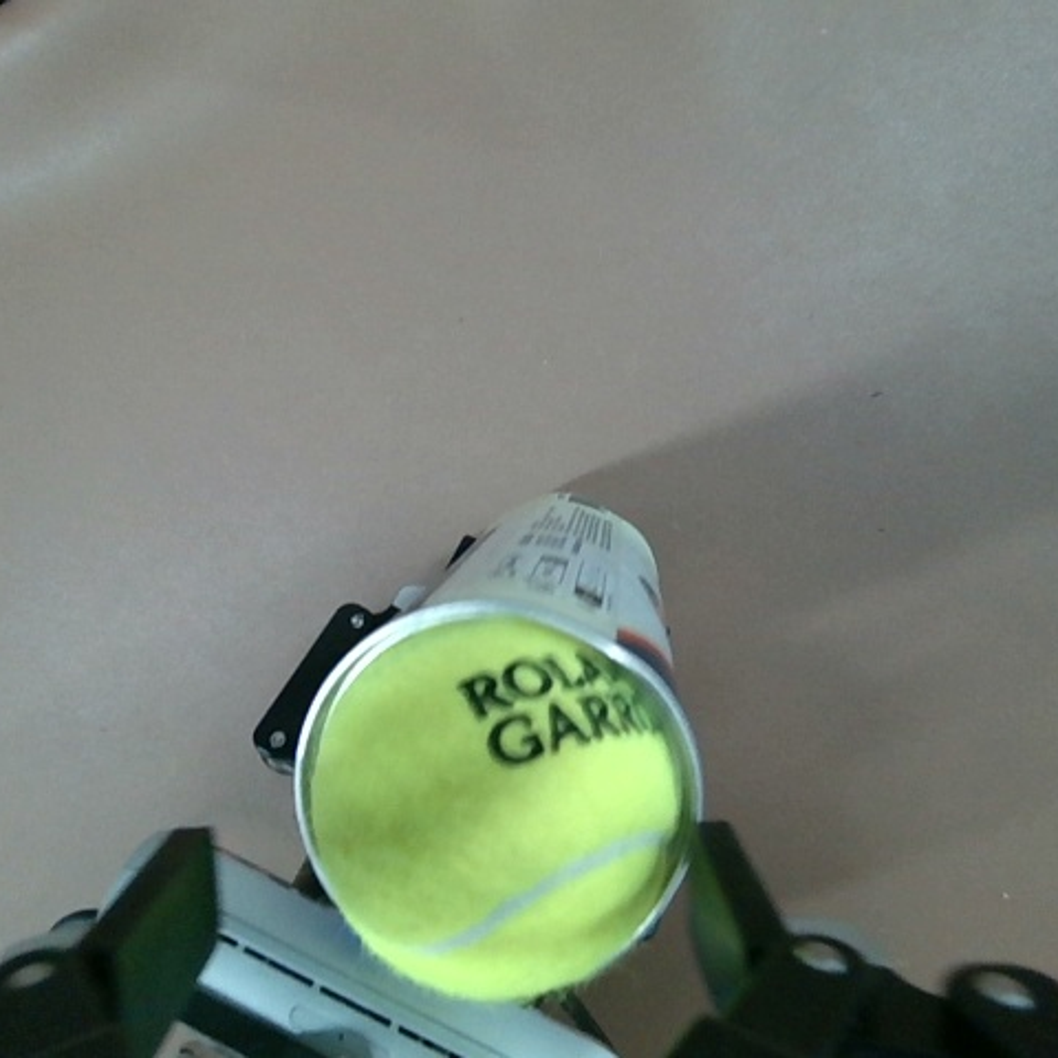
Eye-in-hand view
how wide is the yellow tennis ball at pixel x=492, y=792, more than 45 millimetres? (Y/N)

Y.

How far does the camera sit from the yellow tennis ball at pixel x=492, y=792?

13.3 centimetres.

